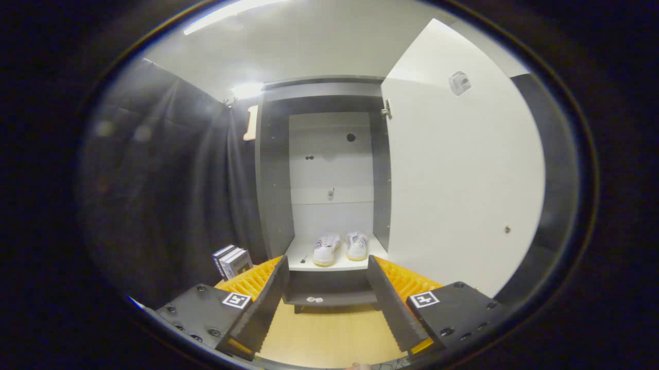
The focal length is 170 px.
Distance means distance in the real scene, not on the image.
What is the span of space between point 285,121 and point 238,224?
688 millimetres

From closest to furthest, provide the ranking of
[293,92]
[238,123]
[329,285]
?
[293,92] → [329,285] → [238,123]

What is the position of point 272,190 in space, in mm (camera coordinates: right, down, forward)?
(-181, -5, 473)

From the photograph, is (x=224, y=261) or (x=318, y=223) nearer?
(x=224, y=261)

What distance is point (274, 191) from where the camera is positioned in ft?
1.62

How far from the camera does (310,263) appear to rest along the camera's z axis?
1.485ft

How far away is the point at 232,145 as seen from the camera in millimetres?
816

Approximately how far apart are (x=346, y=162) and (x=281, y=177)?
0.27m

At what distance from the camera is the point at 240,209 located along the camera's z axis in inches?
33.28

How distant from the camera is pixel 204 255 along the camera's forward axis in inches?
24.55

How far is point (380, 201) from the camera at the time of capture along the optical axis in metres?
0.60

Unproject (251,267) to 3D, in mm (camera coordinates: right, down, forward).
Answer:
(-388, 411, 653)

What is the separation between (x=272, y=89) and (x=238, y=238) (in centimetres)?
90.8

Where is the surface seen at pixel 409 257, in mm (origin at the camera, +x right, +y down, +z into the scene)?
(182, 182, 352)

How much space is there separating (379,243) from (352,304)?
11.17 inches

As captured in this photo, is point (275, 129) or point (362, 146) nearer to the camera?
point (275, 129)

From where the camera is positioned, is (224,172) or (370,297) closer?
(370,297)

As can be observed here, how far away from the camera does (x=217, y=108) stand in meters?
0.71

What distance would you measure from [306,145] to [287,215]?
337 millimetres

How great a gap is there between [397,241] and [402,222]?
0.07 m

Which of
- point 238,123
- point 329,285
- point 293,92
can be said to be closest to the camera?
point 293,92

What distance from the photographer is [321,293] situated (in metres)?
0.51

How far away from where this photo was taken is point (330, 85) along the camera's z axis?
1.410 feet
